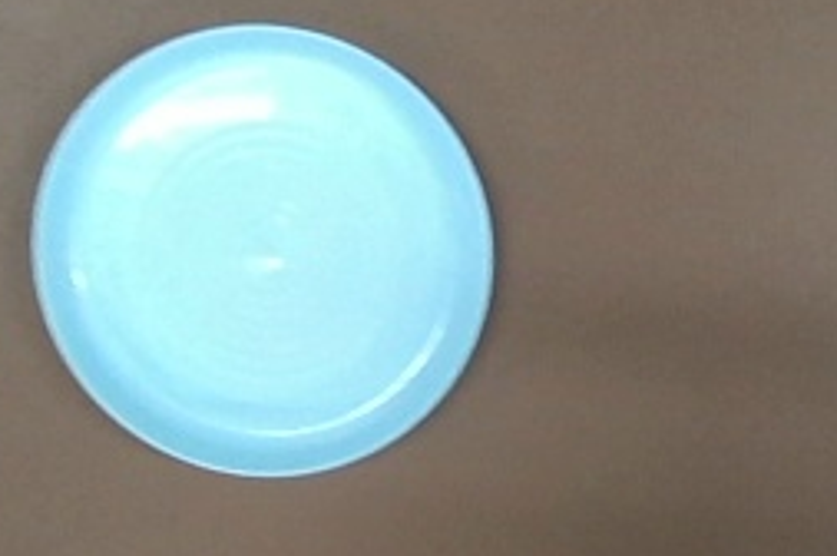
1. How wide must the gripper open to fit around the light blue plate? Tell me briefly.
To fit around the light blue plate, the fingers should spread 7.3 inches.
